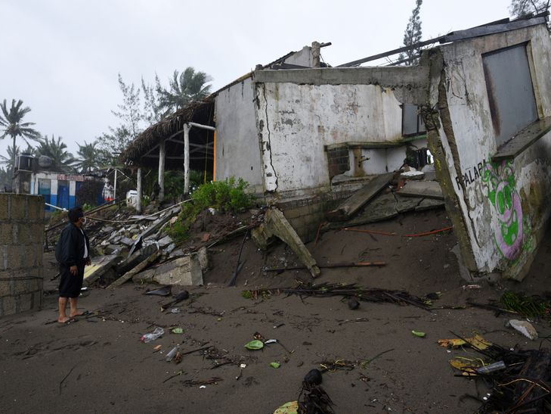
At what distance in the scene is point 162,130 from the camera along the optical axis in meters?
10.7

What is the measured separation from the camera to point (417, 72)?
11.9ft

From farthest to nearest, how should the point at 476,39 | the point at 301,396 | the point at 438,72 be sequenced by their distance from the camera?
the point at 476,39
the point at 438,72
the point at 301,396

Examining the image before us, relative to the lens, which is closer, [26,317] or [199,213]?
[26,317]

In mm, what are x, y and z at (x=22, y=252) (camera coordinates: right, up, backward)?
(-3556, -637, -4720)

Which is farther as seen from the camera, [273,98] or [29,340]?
[273,98]

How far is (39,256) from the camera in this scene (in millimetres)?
4932

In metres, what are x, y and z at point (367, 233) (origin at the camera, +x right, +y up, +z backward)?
(1.66, -0.47, -5.86)

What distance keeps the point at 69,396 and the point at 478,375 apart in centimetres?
296

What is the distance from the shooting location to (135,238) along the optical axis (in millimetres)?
9180

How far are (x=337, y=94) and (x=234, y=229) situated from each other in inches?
152

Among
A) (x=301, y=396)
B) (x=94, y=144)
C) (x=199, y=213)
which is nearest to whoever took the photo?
(x=301, y=396)

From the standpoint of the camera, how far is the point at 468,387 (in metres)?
2.21

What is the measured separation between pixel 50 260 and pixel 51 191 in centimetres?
1671

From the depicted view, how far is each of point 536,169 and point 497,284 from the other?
243cm

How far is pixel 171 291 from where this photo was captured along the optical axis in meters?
5.55

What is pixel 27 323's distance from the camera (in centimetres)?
420

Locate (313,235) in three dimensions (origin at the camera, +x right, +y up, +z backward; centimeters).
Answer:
(75, -55, -645)

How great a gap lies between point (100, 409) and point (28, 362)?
4.53 ft

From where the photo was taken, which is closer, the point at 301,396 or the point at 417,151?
the point at 301,396

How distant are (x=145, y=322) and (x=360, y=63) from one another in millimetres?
9222

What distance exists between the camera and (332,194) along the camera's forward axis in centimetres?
699

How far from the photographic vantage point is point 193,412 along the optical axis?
213cm
